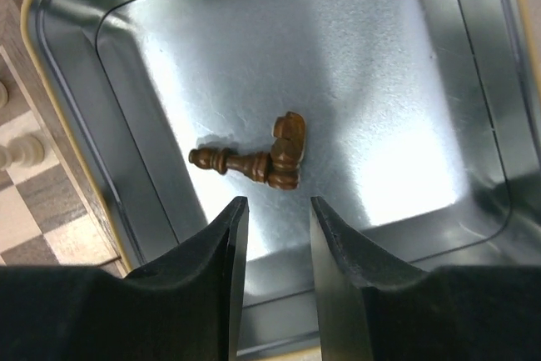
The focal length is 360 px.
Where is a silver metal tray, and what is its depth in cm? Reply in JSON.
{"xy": [193, 47], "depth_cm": 18.8}
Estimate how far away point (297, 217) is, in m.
0.202
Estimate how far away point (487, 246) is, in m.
0.196
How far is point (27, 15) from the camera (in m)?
0.139
